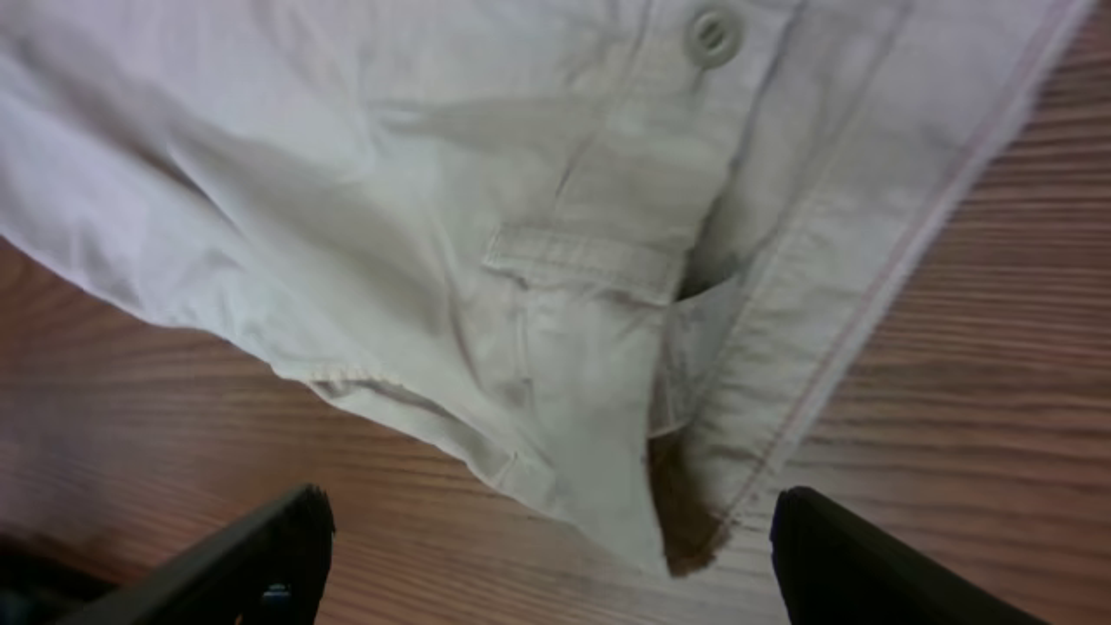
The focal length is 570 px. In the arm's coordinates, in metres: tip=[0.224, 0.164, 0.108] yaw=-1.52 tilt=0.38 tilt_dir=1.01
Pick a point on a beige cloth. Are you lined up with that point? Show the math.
Beige cloth: at (322, 205)
Going straight down, the gripper lands at: (655, 339)
Error right in the picture ≈ -0.134 m
Error up in the picture ≈ 0.047 m
Picture right, in the arm's axes = (cos(yaw), sin(yaw)) = (cos(-1.52), sin(-1.52)) = (0.051, -0.999)
Picture up, in the arm's axes = (-sin(yaw), cos(yaw)) = (0.999, 0.051)
Move = error right · picture right + error up · picture up = -0.134 · (0.051, -0.999) + 0.047 · (0.999, 0.051) = (0.040, 0.136) m
New position = tip + move = (0.224, 0.164) + (0.040, 0.136) = (0.264, 0.300) m
Distance to move = √(0.040² + 0.136²) = 0.142 m
Lined up (within 0.02 m)? 0.142 ≥ 0.02, so no
